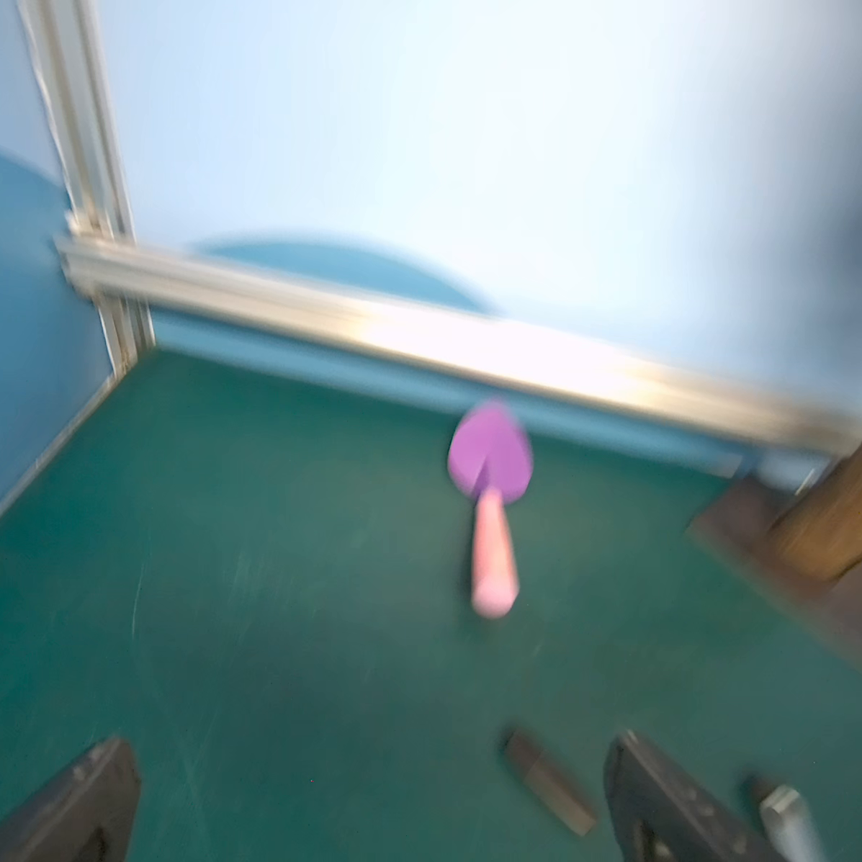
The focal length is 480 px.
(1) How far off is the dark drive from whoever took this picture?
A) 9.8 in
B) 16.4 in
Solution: A
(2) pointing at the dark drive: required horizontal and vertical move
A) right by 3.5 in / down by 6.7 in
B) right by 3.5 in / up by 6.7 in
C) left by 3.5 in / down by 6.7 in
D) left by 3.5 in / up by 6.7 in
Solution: A
